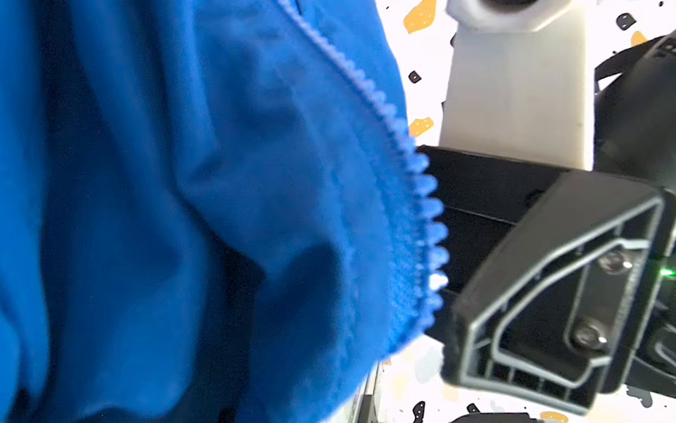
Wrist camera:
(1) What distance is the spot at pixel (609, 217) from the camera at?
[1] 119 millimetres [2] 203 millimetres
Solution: [1] 119 millimetres
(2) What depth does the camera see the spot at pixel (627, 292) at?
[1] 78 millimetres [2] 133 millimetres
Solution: [2] 133 millimetres
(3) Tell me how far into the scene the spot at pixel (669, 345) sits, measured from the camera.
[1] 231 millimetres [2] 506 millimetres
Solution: [1] 231 millimetres
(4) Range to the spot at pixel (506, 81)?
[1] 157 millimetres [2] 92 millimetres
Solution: [1] 157 millimetres
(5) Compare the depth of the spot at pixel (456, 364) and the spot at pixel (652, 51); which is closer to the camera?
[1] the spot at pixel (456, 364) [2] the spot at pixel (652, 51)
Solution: [1] the spot at pixel (456, 364)
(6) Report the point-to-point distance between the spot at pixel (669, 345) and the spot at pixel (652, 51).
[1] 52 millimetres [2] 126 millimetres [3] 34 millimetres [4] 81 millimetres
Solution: [2] 126 millimetres
